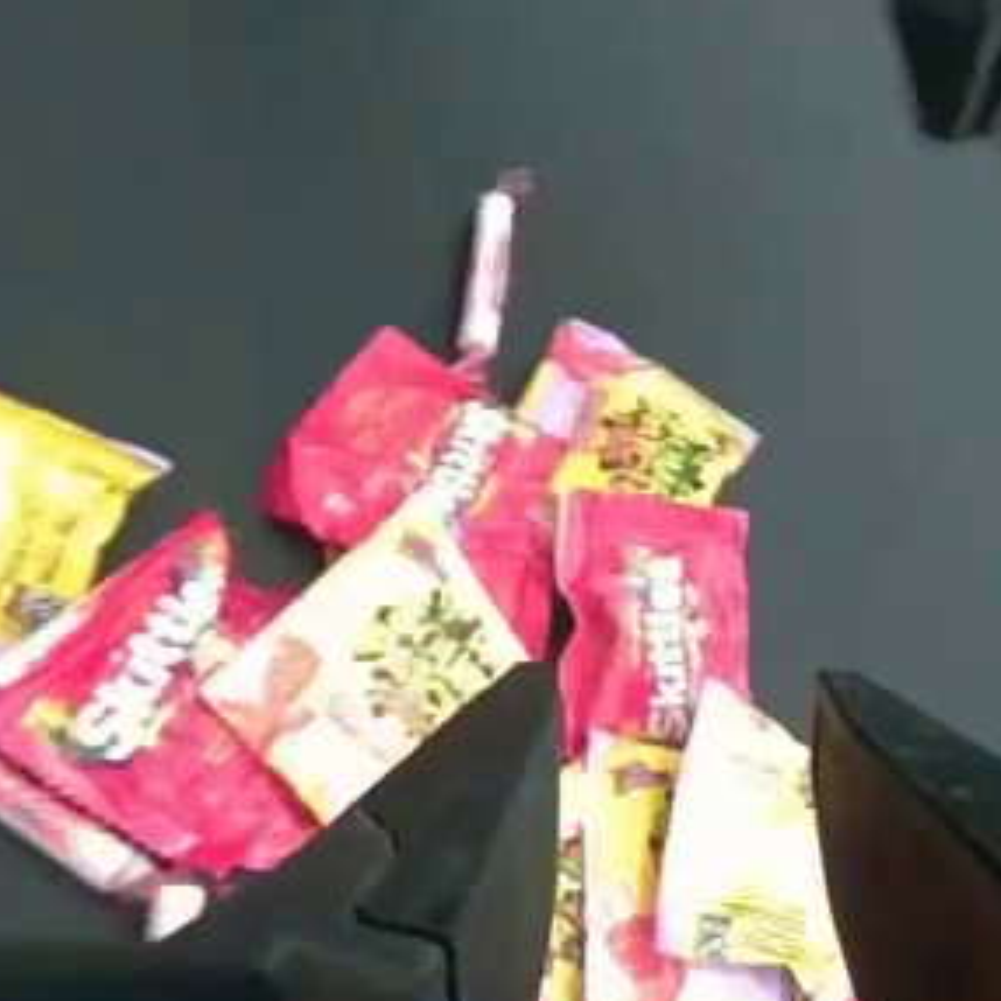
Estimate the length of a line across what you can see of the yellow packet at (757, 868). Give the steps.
Real size ≈ 7.2 cm
Edges: (742, 960), (780, 728)
Apparent size = √((780 - 742)² + (960 - 728)²) = 235 px
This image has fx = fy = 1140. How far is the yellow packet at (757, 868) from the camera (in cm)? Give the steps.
Depth = focal length · real size / apparent size = 1140 · 7.2 / 235 = 34.9 cm
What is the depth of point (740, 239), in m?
0.464
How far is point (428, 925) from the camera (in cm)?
6.0
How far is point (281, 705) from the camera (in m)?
0.281
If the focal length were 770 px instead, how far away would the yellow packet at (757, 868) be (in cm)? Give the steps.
Depth = focal length · real size / apparent size = 770 · 7.2 / 235 = 23.6 cm
